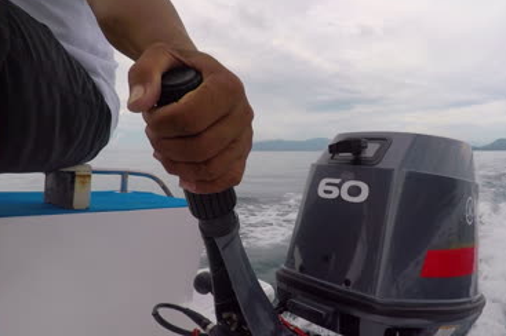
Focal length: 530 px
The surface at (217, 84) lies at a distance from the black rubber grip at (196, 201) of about 14.4 cm.
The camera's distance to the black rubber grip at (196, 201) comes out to 44.7 cm.
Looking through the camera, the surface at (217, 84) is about 33.5 cm away.
